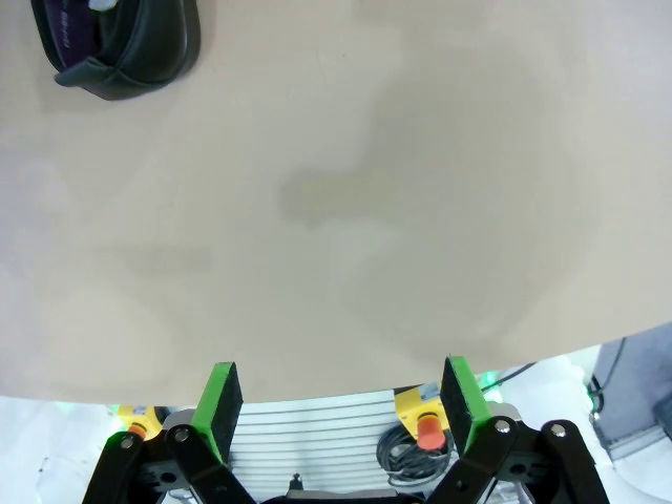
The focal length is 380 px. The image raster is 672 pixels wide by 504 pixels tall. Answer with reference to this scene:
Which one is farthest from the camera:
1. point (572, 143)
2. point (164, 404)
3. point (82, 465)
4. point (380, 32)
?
point (82, 465)

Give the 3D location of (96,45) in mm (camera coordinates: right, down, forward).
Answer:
(-111, -99, 131)

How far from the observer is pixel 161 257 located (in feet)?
0.966

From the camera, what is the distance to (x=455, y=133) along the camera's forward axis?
0.787 ft

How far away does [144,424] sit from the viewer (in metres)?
0.559

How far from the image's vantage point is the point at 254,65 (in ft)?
0.723

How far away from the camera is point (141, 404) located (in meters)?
0.400

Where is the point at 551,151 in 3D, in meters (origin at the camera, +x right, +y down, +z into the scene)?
(0.158, -0.080, 0.241)

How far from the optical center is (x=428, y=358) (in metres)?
0.343

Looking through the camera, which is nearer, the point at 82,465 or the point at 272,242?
the point at 272,242

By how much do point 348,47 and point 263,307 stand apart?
8.36 inches

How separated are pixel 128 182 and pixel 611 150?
379 millimetres

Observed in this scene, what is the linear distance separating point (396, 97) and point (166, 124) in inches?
6.27

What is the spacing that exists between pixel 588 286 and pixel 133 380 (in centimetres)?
48.4

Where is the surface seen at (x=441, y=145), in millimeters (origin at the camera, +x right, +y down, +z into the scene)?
(71, -78, 245)

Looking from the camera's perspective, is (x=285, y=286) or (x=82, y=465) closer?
(x=285, y=286)

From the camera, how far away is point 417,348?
0.335 m

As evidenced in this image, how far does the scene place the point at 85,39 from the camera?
12.8 cm

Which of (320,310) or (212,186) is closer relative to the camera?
(212,186)

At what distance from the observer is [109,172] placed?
257 millimetres

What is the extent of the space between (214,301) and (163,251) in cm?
6.2

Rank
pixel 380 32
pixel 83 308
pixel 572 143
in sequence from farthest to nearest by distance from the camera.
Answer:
pixel 83 308 > pixel 572 143 > pixel 380 32

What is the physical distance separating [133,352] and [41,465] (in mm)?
439
